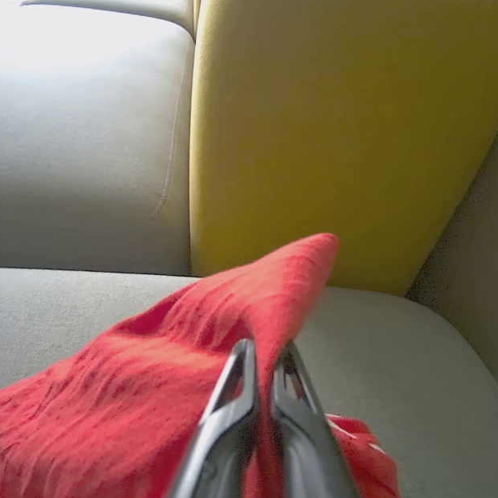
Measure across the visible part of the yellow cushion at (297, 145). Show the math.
Actual span ≈ 30.7 cm
Endpoints: (191, 145), (488, 145)
Span in pixels = 488 − 191 = 297 px
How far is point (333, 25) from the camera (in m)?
0.325
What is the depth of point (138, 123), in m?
0.687
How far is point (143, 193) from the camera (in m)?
0.543
